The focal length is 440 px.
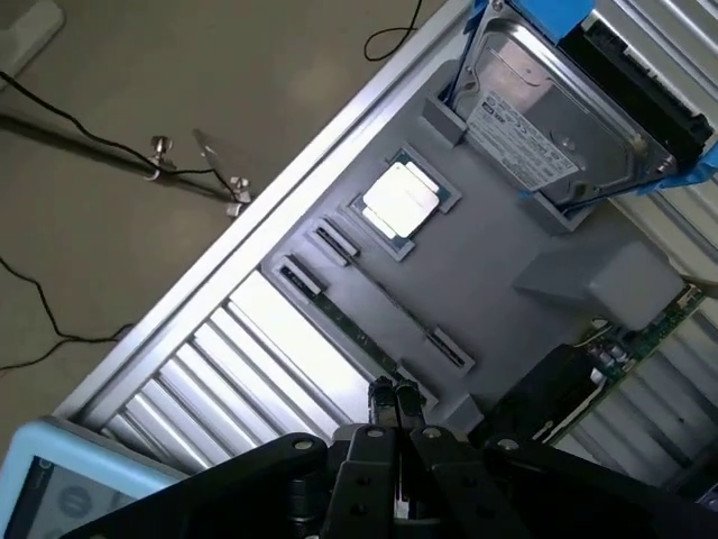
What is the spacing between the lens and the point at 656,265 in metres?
0.176

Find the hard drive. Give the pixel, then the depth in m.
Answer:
[539,125], 0.212 m

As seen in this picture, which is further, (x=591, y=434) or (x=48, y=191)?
(x=48, y=191)

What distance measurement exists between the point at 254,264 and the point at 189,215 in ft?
3.185

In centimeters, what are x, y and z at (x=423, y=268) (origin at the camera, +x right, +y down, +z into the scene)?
(4.7, -0.4, 31.6)

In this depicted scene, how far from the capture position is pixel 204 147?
3.948 ft

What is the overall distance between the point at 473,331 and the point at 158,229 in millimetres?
1112

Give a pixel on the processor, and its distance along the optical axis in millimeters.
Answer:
(401, 199), 303 millimeters

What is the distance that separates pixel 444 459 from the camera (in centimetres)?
9.8

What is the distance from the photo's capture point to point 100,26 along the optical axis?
1.223 meters

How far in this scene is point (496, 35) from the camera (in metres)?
0.181

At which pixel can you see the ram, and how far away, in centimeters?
(342,326), 29.9 centimeters

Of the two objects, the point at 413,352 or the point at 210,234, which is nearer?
the point at 413,352

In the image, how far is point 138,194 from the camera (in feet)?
3.990

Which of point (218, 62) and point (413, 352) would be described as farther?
point (218, 62)

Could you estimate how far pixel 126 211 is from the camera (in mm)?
1218

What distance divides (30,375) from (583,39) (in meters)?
1.528

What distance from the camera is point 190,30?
3.957ft

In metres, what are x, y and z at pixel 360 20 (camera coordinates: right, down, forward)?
(0.007, -0.682, 1.178)

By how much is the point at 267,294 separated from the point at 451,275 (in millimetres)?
136
